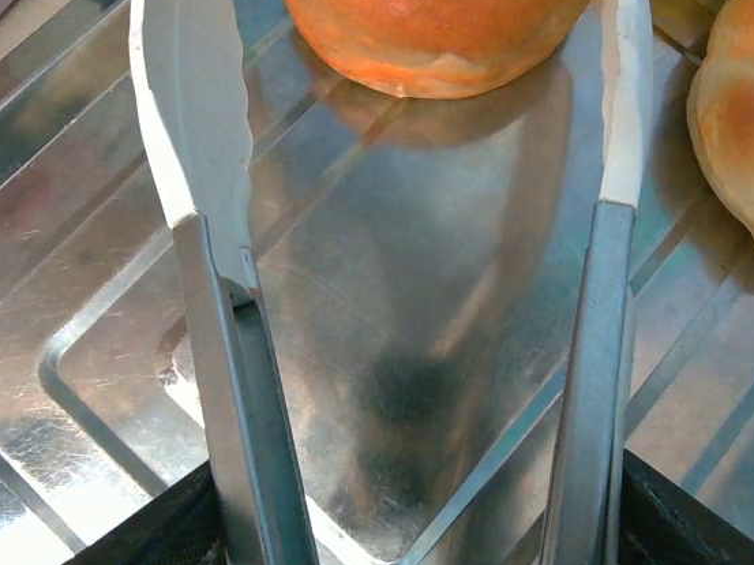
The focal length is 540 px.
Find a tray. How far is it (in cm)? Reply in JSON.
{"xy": [387, 313], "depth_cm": 14.8}
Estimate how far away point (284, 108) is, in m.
0.158
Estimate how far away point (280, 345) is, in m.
0.145
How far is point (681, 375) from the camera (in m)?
0.147
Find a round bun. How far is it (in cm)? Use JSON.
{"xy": [434, 26], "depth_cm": 12.8}
